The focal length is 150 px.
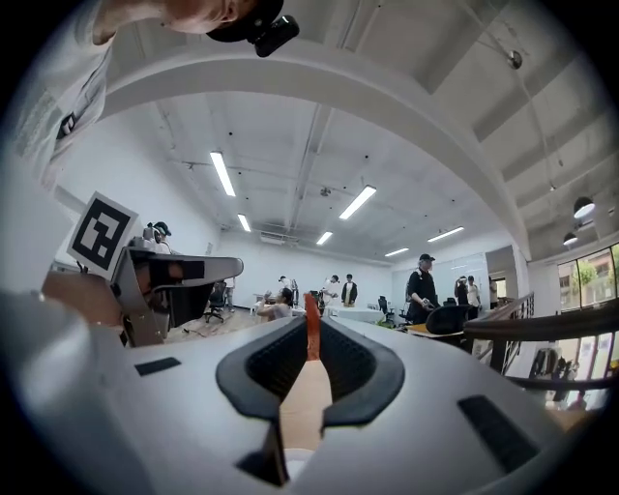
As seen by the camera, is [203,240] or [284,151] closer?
[284,151]

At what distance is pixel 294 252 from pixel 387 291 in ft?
15.807

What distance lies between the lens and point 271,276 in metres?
5.860

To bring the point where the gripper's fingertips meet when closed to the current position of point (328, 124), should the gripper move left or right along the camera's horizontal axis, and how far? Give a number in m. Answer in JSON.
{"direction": "right", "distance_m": 0.253}

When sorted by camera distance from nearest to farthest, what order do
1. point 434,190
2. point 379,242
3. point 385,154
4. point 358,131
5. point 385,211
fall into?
point 358,131 → point 385,154 → point 434,190 → point 385,211 → point 379,242

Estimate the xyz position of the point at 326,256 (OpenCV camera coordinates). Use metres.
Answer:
(0.642, 0.471, 6.502)

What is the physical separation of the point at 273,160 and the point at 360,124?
1.776m

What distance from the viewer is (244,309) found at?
509.6 centimetres

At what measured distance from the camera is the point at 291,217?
15.798 ft

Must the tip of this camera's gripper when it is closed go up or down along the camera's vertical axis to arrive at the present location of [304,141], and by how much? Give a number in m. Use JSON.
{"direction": "up", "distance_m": 1.882}

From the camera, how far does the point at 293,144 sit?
232.4 cm

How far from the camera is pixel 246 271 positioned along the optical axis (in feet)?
18.786

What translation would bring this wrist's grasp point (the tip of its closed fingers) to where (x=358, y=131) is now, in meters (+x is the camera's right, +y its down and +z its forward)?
(0.794, -1.999, 1.958)

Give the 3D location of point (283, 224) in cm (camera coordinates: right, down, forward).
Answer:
(-109.8, -83.5, 561.4)

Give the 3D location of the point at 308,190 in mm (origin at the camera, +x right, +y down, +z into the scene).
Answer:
(-107, -1477, 3773)

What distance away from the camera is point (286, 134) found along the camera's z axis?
2.142 m

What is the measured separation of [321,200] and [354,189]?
1010 mm

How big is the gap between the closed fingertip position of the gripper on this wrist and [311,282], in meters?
6.184

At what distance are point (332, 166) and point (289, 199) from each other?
1533 mm

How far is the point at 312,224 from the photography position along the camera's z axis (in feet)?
18.772

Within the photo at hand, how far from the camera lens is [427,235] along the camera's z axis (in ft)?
16.409

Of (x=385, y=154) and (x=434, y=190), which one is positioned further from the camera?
(x=434, y=190)

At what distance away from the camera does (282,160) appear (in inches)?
106.77

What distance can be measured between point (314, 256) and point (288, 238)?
1.429m

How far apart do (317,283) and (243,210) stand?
4126 mm

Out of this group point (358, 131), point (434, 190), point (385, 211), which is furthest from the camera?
point (385, 211)

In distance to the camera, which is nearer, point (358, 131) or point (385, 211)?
point (358, 131)
